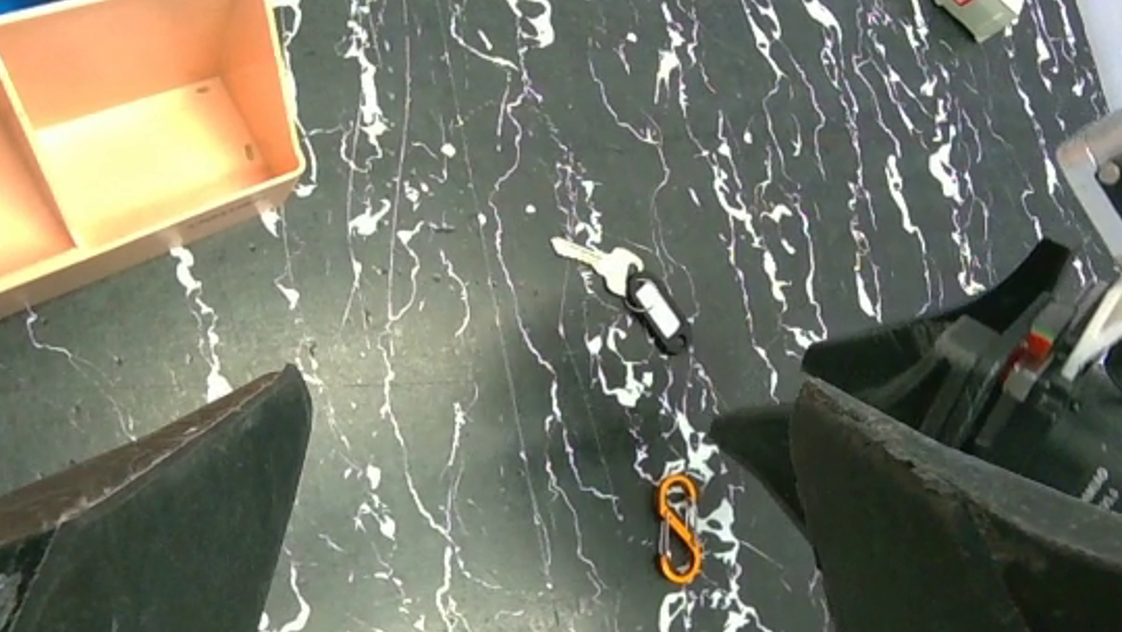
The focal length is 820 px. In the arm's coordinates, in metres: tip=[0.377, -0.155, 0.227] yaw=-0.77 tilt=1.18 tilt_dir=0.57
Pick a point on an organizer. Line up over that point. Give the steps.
Organizer: pixel (100, 129)
Where the gripper would land: (301, 444)
Error right in the picture ≈ -0.087 m
Error up in the picture ≈ 0.117 m
Picture right, in the arm's axes = (cos(yaw), sin(yaw)) = (cos(-0.77), sin(-0.77)) = (0.718, -0.696)
Picture up, in the arm's axes = (-sin(yaw), cos(yaw)) = (0.696, 0.718)
Move = error right × picture right + error up × picture up = -0.087 × (0.718, -0.696) + 0.117 × (0.696, 0.718) = (0.019, 0.145) m
Goal = tip + move = (0.377, -0.155) + (0.019, 0.145) = (0.396, -0.010) m
Length of the move = √(0.019² + 0.145²) = 0.146 m
Already lined up (within 0.02 m)? 0.146 ≥ 0.02, so no
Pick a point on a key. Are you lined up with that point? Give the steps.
Key: pixel (613, 265)
Where the gripper would land: (301, 444)
Error right in the picture ≈ 0.148 m
Error up in the picture ≈ 0.095 m
Picture right, in the arm's axes = (cos(yaw), sin(yaw)) = (cos(-0.77), sin(-0.77)) = (0.718, -0.696)
Picture up, in the arm's axes = (-sin(yaw), cos(yaw)) = (0.696, 0.718)
Move = error right × picture right + error up × picture up = 0.148 × (0.718, -0.696) + 0.095 × (0.696, 0.718) = (0.172, -0.035) m
Goal = tip + move = (0.377, -0.155) + (0.172, -0.035) = (0.549, -0.190) m
Length of the move = √(0.172² + (-0.035)²) = 0.176 m
Lined up (within 0.02 m)? 0.176 ≥ 0.02, so no
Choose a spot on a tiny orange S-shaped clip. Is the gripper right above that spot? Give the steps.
Tiny orange S-shaped clip: pixel (678, 493)
Where the gripper would land: (301, 444)
Error right in the picture ≈ 0.185 m
Error up in the picture ≈ -0.018 m
Picture right, in the arm's axes = (cos(yaw), sin(yaw)) = (cos(-0.77), sin(-0.77)) = (0.718, -0.696)
Picture up, in the arm's axes = (-sin(yaw), cos(yaw)) = (0.696, 0.718)
Move = error right × picture right + error up × picture up = 0.185 × (0.718, -0.696) + (-0.018) × (0.696, 0.718) = (0.120, -0.142) m
Goal = tip + move = (0.377, -0.155) + (0.120, -0.142) = (0.497, -0.297) m
Length of the move = √(0.120² + (-0.142)²) = 0.186 m
Lined up (within 0.02 m)? 0.186 ≥ 0.02, so no
